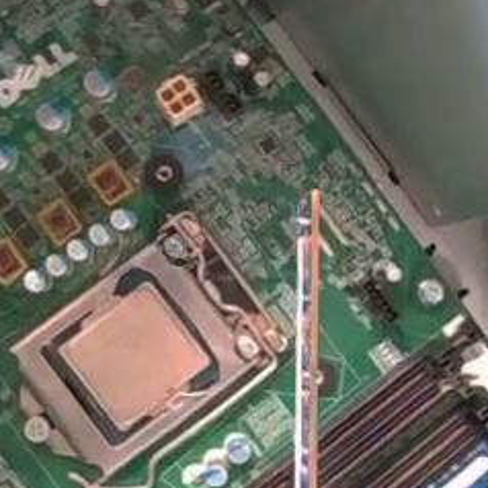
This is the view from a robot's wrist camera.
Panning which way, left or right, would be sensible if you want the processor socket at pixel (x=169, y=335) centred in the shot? Left.
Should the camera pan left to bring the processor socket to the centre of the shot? Yes.
